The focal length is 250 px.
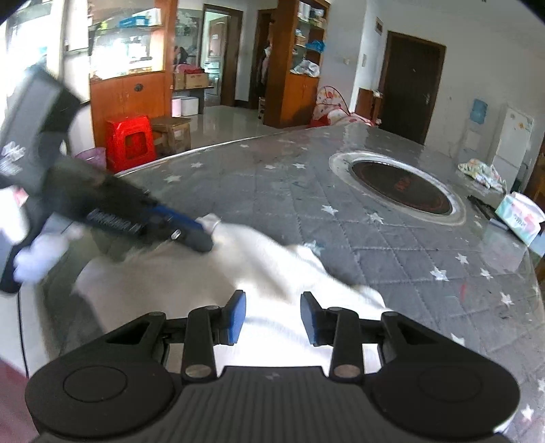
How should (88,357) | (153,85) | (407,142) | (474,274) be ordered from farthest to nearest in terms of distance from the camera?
(153,85), (407,142), (474,274), (88,357)

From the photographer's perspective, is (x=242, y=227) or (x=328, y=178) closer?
(x=242, y=227)

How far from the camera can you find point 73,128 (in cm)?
118.8

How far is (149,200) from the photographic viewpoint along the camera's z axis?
199mm

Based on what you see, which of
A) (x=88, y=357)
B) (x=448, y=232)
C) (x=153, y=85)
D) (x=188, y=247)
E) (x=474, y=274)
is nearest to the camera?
(x=88, y=357)

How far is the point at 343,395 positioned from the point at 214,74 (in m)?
5.271

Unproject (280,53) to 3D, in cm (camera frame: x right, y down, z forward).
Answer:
(11.9, -239.8, 271.0)

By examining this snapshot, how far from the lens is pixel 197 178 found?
365mm

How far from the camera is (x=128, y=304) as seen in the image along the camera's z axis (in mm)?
151

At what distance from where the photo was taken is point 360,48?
107.37 inches

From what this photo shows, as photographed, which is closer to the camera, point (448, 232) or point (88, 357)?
point (88, 357)

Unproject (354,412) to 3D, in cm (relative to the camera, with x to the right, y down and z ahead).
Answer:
(1.7, 3.6, 4.0)

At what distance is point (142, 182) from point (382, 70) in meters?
4.639

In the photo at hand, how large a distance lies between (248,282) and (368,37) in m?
4.225

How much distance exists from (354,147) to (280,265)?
544 mm

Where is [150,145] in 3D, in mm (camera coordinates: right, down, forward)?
(-892, -665, 1629)

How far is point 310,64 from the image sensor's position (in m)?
3.055

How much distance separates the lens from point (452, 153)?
10.513 feet

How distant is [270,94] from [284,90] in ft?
0.751

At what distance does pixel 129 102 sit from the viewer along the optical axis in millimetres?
1553

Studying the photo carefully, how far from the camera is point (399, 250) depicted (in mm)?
278

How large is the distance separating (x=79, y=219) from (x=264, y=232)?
0.192m
